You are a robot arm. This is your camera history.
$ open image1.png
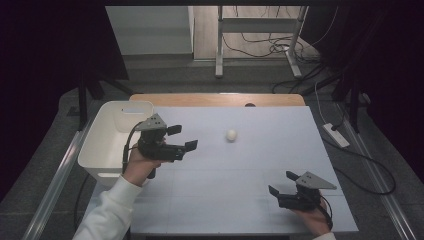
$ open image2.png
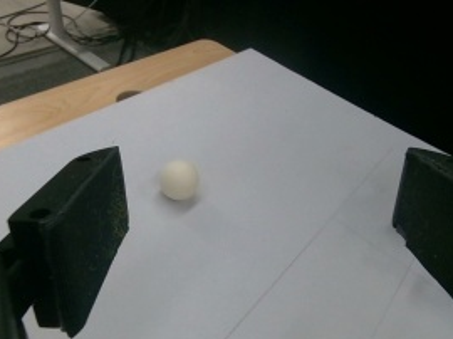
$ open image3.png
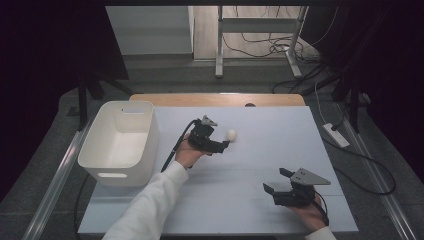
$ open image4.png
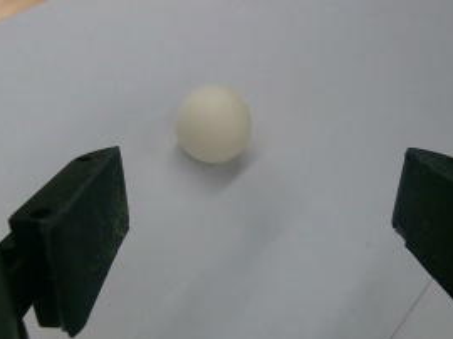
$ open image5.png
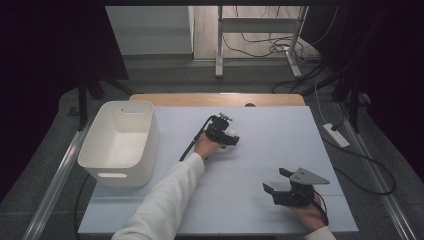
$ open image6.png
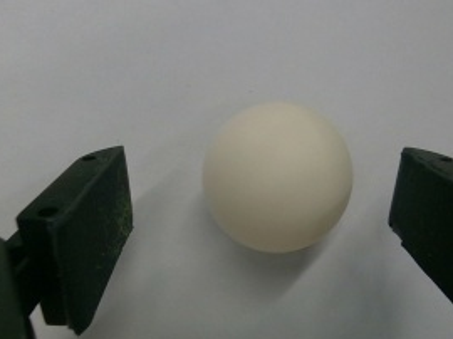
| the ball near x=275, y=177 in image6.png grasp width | 3.7cm |
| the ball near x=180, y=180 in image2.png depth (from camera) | 34.8cm |
